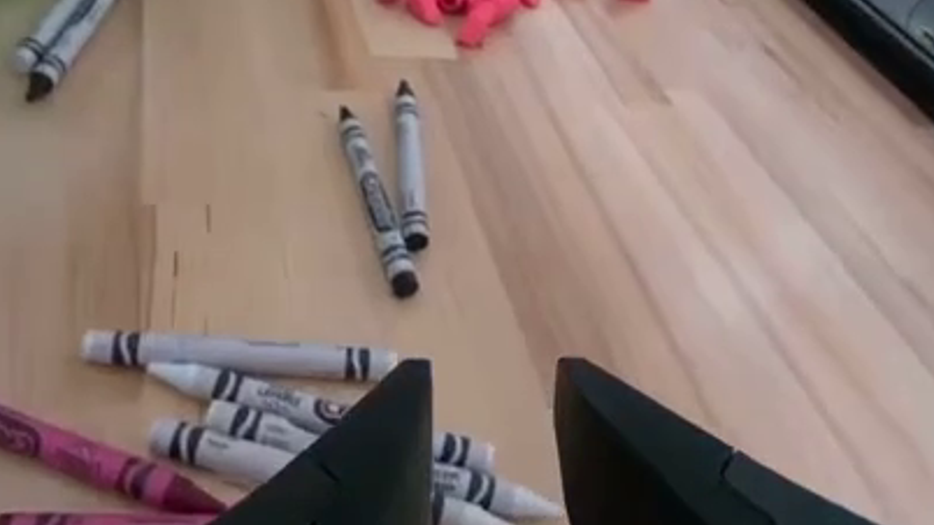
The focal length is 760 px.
- To drag the silvery crayon seen at column 405, row 103 away from the maroon crayon seen at column 96, row 463, should I pull it leftward in the picture?
- no
- If the photo were read like a map with north at the top, which of the silvery crayon seen at column 405, row 103 or the maroon crayon seen at column 96, row 463 would be further south?
- the maroon crayon
- In a Ken Burns effect going from the silvery crayon seen at column 405, row 103 to the maroon crayon seen at column 96, row 463, does the view drift left or right?
- left
- If the only one of the maroon crayon seen at column 96, row 463 and the silvery crayon seen at column 405, row 103 left unmoved is the one nearest the lens, is the maroon crayon seen at column 96, row 463 left unmoved?
- yes
